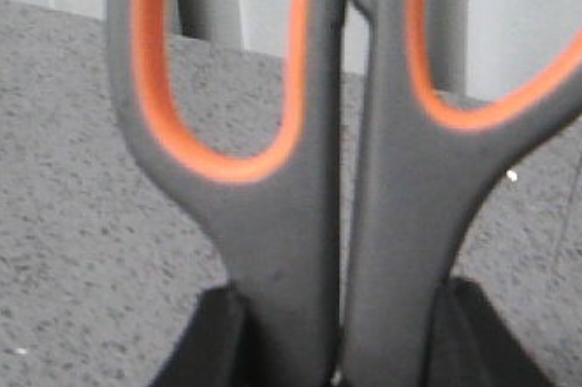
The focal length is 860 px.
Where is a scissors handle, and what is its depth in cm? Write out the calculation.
Position in the image: (268, 206)
Edge pixels: (109, 63), (337, 82)
Size in the image = sqrt((337 - 109)^2 + (82 - 63)^2) = 229 px
True size: about 3.2 cm
Depth = focal length * true size / size in the image = 860 * 3.2 / 229 = 12.0 cm
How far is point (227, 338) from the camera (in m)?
0.097
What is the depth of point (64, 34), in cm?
45.1
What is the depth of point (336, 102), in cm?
11.2
